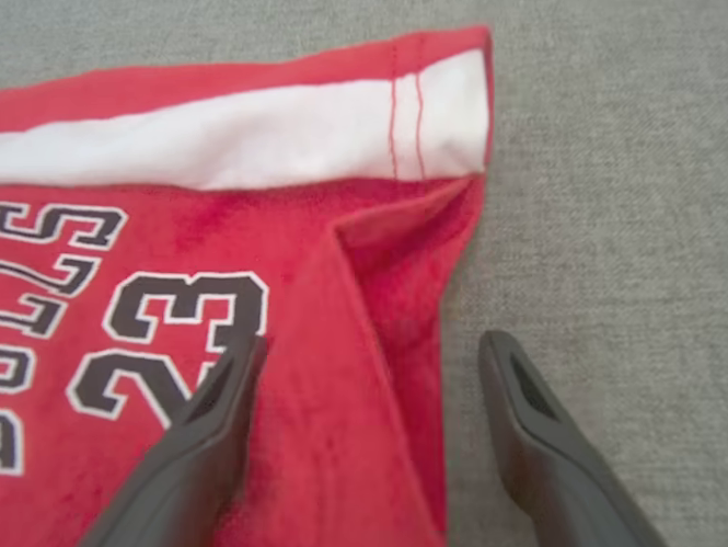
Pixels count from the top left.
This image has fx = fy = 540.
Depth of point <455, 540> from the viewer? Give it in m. 0.089 meters
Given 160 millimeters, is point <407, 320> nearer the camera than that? Yes
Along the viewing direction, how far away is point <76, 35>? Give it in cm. 19.6 centimeters
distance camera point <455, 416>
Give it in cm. 10.1 centimeters
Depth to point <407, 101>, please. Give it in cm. 10.9 centimeters
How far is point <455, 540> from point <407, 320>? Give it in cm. 4.3 centimeters
